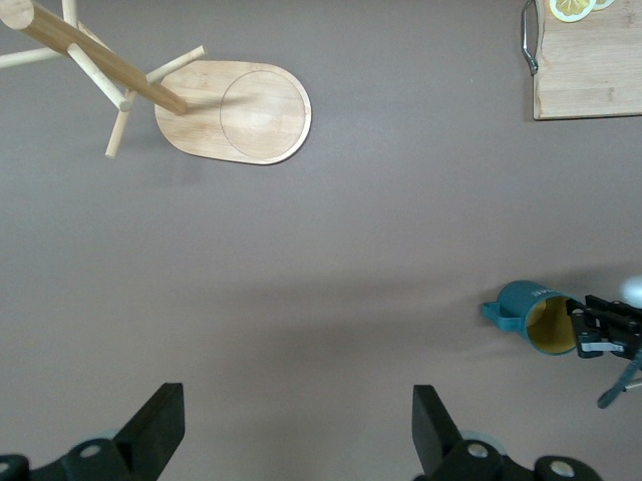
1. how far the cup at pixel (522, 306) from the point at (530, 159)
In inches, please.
around 8.3 inches
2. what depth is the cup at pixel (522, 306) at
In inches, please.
around 20.1 inches
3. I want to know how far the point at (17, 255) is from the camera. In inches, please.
around 22.8 inches
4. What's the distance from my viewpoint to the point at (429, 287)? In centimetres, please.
around 57.9 centimetres
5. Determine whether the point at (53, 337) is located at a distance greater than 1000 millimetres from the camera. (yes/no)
no
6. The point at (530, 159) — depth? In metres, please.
around 0.553 metres
